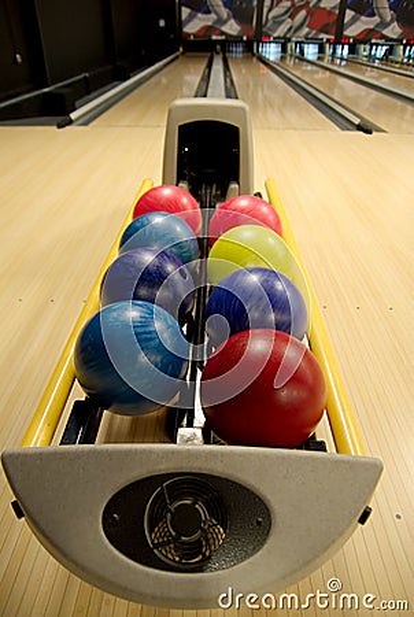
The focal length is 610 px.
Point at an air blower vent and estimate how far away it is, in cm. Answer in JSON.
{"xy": [187, 521], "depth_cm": 93.1}
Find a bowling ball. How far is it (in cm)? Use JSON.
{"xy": [263, 390], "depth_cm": 104.8}
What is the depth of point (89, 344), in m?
1.153
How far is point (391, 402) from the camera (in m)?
1.487
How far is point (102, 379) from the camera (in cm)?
114.1
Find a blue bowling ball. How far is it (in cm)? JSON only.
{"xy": [130, 358], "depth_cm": 113.7}
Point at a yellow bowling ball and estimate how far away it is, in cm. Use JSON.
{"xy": [254, 255], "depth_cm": 139.5}
